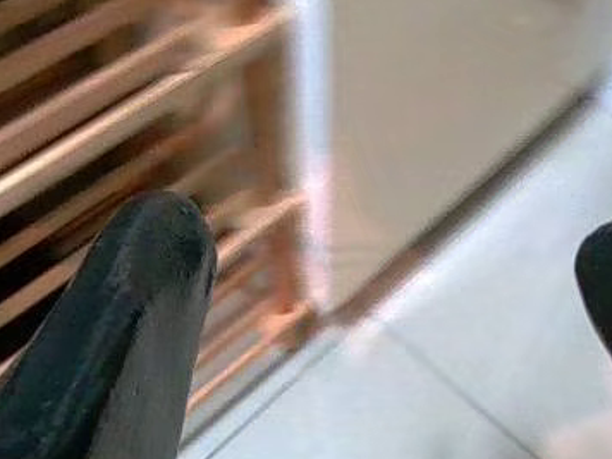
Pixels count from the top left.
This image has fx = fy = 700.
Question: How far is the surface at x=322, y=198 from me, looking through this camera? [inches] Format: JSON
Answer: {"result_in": 23.7}

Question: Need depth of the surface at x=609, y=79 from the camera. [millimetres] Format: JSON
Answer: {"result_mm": 988}

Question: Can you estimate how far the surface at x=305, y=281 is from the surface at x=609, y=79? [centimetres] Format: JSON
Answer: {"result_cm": 57.9}

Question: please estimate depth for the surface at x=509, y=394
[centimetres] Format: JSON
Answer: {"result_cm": 79.0}

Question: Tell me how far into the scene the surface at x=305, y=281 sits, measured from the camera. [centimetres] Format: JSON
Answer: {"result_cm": 74.0}

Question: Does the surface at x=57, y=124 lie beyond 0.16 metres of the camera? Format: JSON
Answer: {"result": true}

